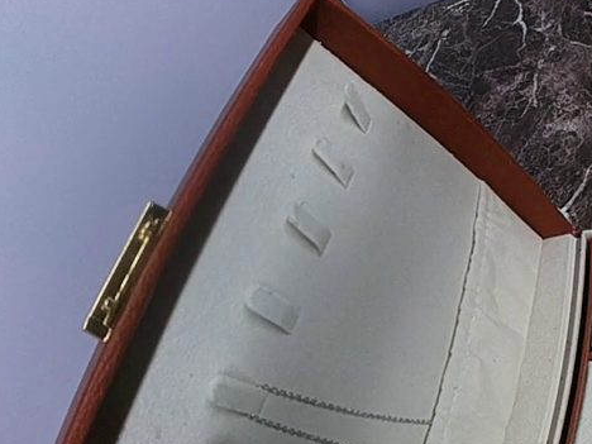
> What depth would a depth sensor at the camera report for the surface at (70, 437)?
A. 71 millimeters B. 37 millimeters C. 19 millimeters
A.
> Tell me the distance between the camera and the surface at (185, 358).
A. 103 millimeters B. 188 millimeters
A.
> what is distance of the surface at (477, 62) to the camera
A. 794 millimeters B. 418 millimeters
B.
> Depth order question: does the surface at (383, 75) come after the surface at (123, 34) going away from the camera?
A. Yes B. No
B.
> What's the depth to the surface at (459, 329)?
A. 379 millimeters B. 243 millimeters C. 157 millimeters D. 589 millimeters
C.
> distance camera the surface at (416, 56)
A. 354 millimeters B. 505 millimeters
B.
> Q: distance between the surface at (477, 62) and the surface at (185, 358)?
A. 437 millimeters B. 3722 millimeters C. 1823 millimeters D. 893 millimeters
A.
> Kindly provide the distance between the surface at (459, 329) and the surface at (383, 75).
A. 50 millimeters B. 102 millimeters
B.
